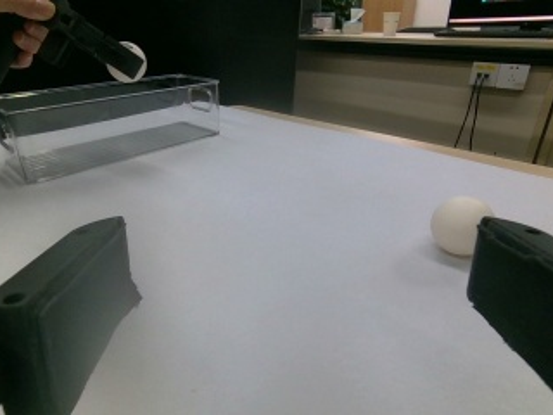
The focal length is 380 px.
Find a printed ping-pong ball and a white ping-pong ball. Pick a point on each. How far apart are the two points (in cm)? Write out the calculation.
Printed ping-pong ball: pixel (458, 215), depth ≈ 24.0 cm
White ping-pong ball: pixel (120, 76), depth ≈ 38.0 cm
Difference across the image ≈ 30.4 cm
Depth difference = 38.0 - 24.0 = 14.0 cm
Distance = √(difference across the image² + depth difference²) = √(30.4² + 14.0²) = 33.5 cm
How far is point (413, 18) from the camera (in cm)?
175.2
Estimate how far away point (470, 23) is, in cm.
146.6
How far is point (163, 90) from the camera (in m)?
0.437
